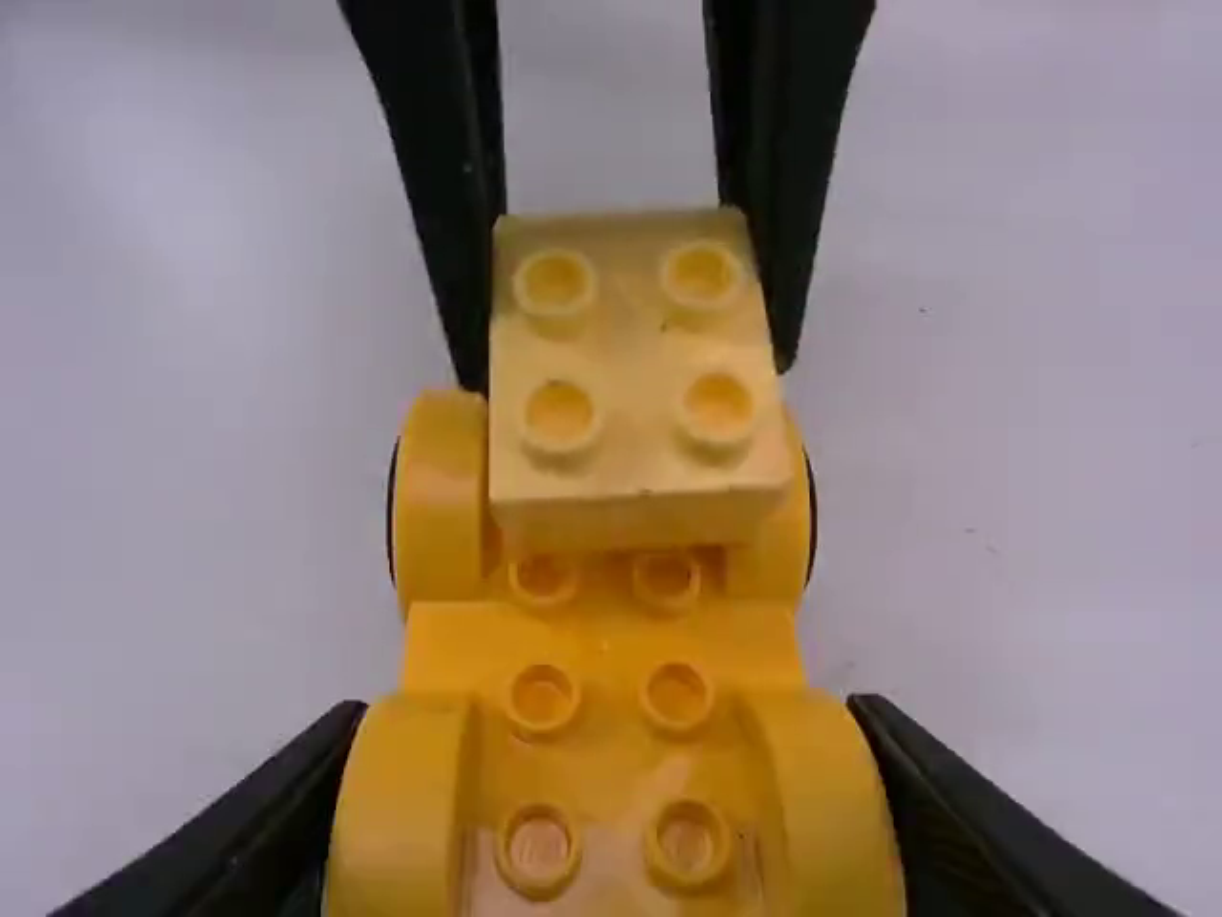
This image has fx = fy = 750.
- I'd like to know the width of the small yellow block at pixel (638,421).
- Around 32 mm
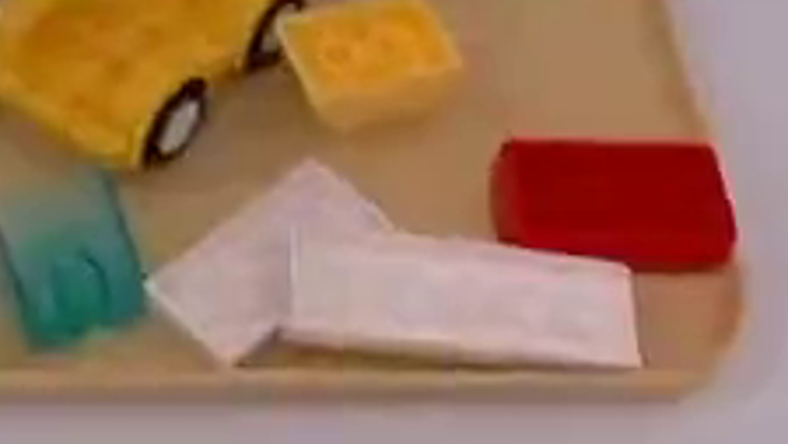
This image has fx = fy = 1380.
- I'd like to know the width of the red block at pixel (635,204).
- Around 35 mm
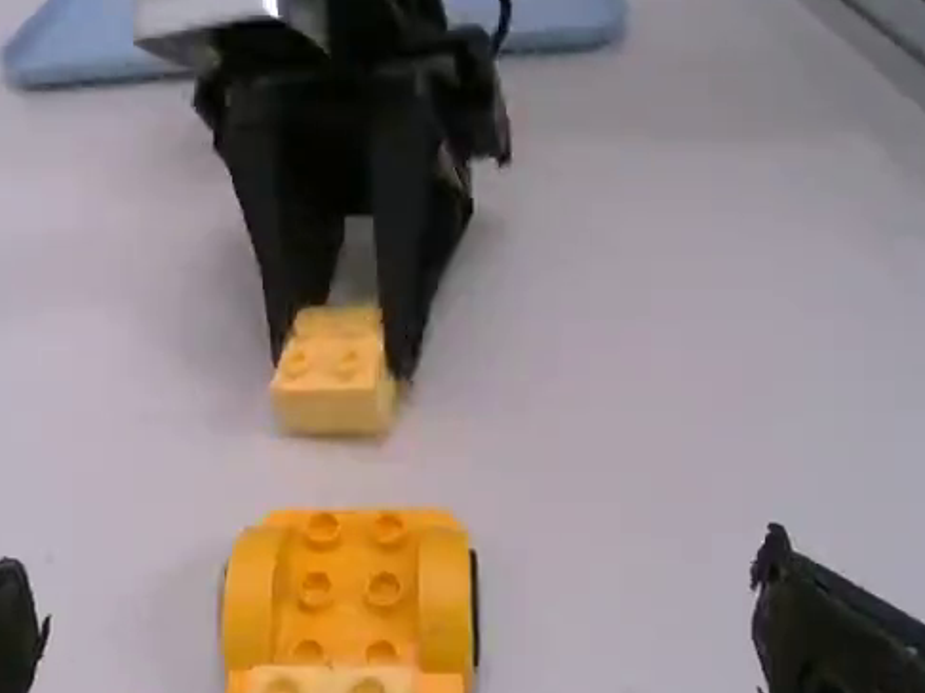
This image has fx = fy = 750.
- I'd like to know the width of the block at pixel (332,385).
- Around 33 mm
